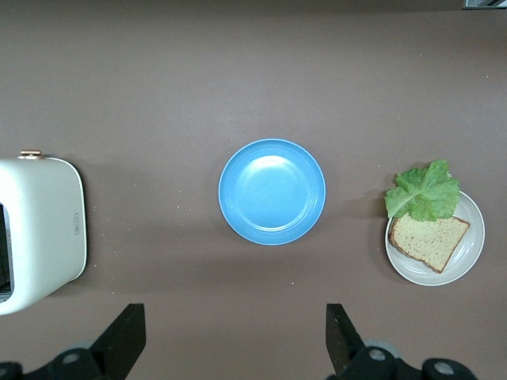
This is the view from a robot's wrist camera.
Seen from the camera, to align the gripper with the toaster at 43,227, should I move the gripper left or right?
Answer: left
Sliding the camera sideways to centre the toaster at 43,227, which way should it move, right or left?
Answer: left
